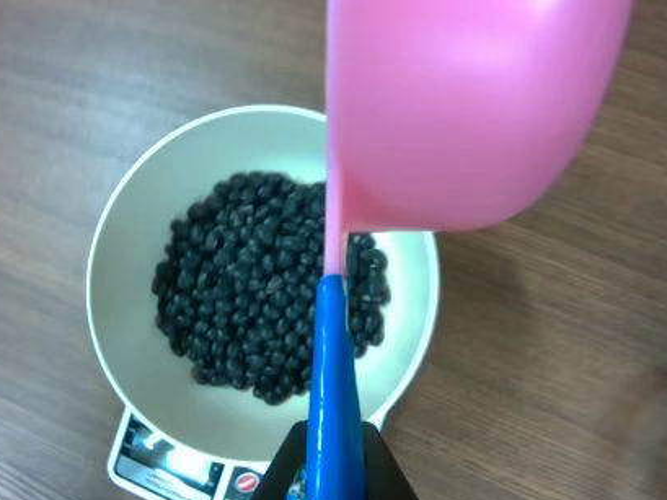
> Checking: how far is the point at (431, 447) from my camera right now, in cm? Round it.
Roughly 32cm.
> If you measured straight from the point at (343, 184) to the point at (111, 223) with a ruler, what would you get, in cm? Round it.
Roughly 20cm.
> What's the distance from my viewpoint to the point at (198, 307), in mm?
Roughly 294mm.
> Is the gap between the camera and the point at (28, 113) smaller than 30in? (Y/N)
Y.
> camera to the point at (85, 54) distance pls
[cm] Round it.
Roughly 39cm.
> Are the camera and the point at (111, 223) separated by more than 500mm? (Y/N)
N.
